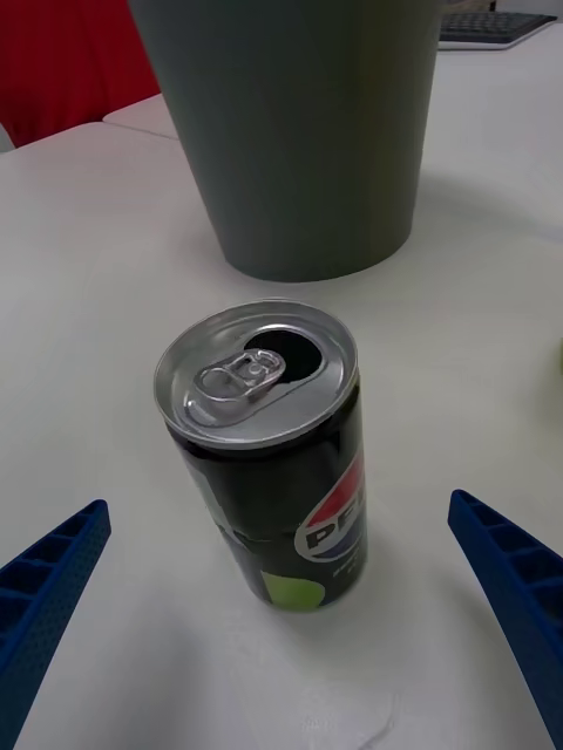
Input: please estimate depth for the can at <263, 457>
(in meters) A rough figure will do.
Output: 0.10 m
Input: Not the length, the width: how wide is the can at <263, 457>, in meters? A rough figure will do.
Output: 0.05 m
